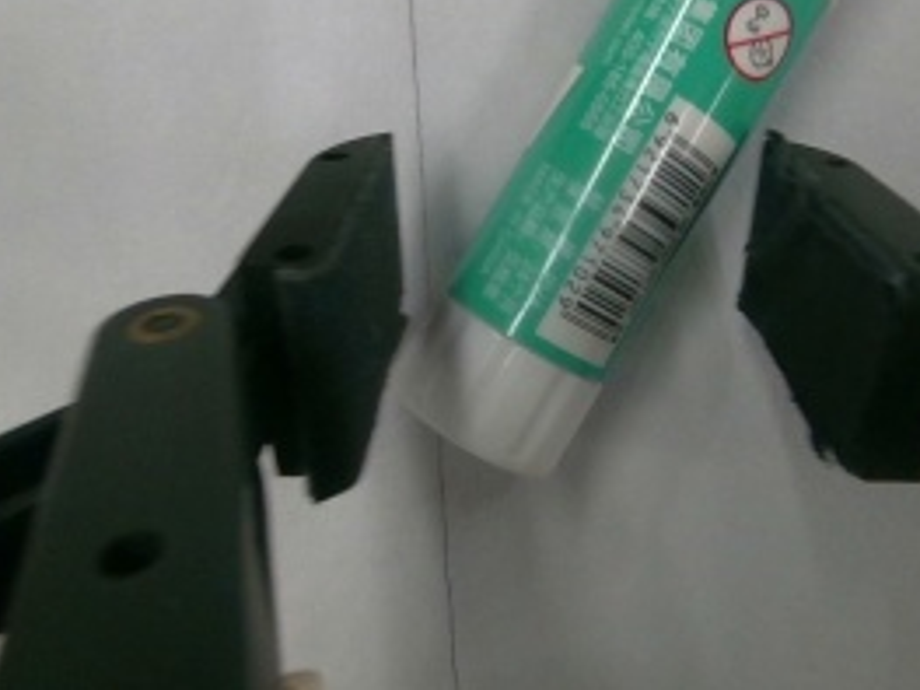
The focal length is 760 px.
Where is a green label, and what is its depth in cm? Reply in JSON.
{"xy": [690, 50], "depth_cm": 8.9}
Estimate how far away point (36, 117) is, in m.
0.118
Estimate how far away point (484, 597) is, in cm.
11.6
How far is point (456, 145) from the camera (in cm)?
11.5
